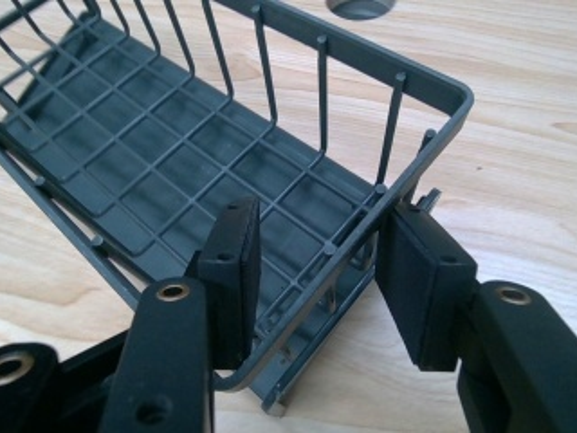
**Question:** Distance of the spot at (507,325) from the lens in centimeters?
**Answer:** 6.4

**Question:** which is nearer, the spot at (98,311) or the spot at (545,60)
**Answer:** spot at (98,311)

**Question:** Figure out whether the spot at (184,134) or the spot at (282,408) is nearer the camera.
**Answer:** spot at (282,408)

**Question:** What's the length of the vector from the spot at (98,311) to the spot at (350,166) in centimeters?
**Answer:** 14.7

**Question:** depth of the spot at (439,174)
I need it in centimeters.
**Answer:** 20.5

**Question:** Report the depth value at the spot at (350,166). I need it in centimeters.
**Answer:** 21.2

